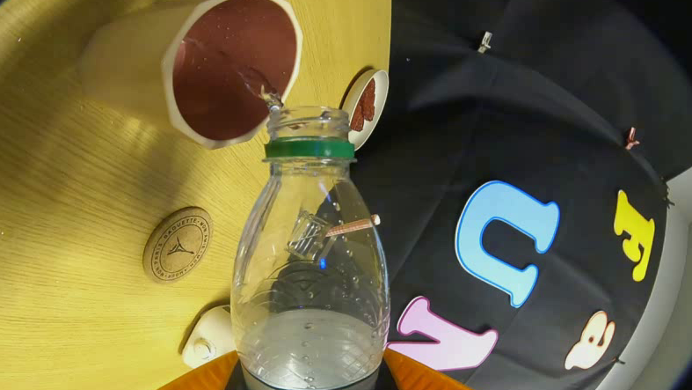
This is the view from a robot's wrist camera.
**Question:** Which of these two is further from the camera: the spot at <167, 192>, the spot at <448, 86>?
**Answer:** The spot at <448, 86> is the more distant one.

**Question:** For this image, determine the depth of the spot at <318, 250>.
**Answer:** 8.9 centimetres.

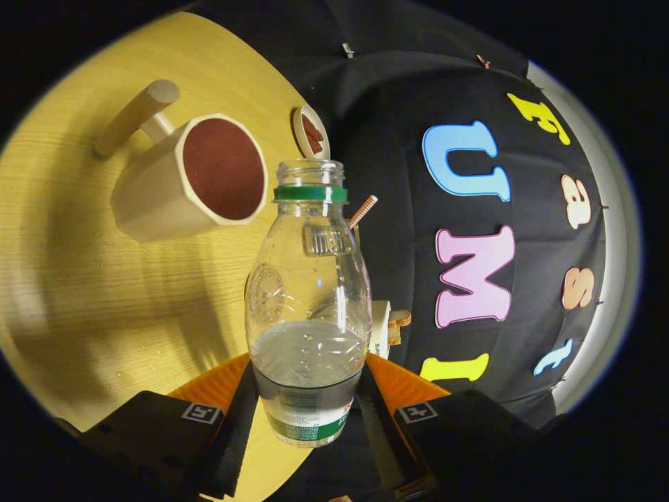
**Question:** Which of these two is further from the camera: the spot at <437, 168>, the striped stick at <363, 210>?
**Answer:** The spot at <437, 168> is the more distant one.

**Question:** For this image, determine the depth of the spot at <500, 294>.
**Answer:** 60.1 centimetres.

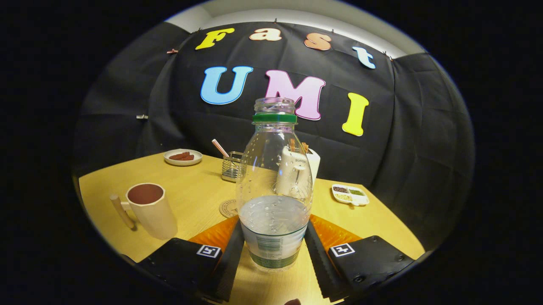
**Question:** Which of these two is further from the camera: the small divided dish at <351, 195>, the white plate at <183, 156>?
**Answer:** The white plate is the more distant one.

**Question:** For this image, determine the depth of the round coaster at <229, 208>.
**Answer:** 30.0 centimetres.

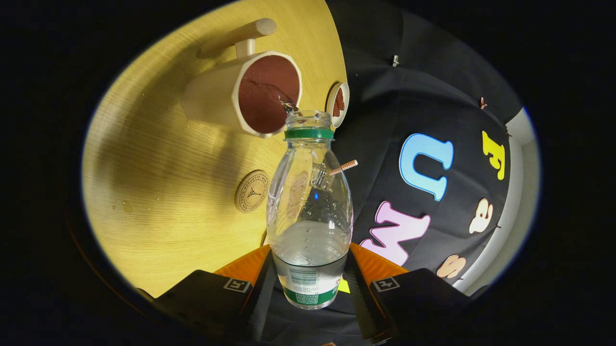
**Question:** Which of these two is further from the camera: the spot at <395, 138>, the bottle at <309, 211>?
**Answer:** The spot at <395, 138> is the more distant one.

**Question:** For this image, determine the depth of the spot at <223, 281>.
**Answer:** 6.1 centimetres.

